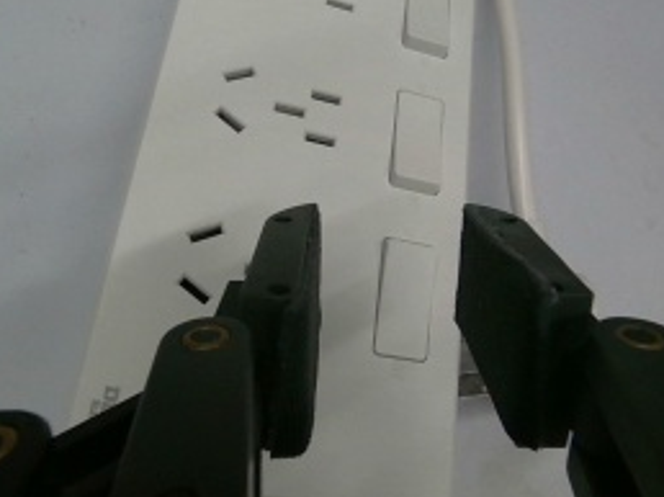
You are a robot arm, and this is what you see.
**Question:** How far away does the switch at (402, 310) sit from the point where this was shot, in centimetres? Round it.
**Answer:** 14 centimetres

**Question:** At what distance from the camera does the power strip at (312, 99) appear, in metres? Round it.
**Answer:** 0.15 metres

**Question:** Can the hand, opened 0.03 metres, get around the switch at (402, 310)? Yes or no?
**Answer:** yes

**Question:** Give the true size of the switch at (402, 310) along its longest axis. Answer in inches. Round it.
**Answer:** 1 inch

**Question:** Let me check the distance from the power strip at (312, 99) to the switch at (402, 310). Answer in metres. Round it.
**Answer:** 0.06 metres

